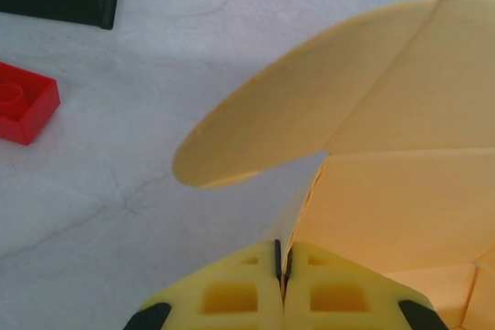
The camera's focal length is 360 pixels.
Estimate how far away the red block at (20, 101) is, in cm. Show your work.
True span: about 3.6 cm
Endpoints: (10, 140), (29, 71)
Span in the image = sqrt((29 - 10)^2 + (140 - 71)^2) = 72 px
Distance = focal length * true span / span in the image = 360 * 3.6 / 72 = 18.0 cm
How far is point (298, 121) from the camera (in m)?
0.075
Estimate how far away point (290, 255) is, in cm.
8.1
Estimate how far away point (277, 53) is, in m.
0.294
